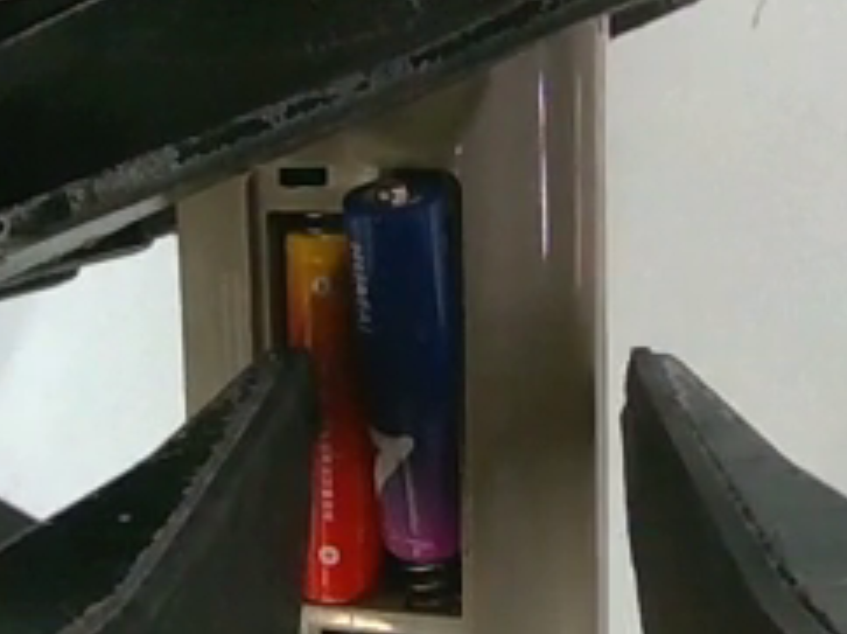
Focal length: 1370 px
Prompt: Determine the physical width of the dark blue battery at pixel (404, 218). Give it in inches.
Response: 0.4 in

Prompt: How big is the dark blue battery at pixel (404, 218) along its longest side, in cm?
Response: Roughly 4.5 cm at its longest.

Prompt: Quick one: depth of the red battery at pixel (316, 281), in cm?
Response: It's roughly 15.5 cm from the lens.

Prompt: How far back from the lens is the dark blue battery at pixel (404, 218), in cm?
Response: Looks like 14.7 cm.

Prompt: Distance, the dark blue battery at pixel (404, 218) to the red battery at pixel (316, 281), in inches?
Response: About 0.6 in apart.

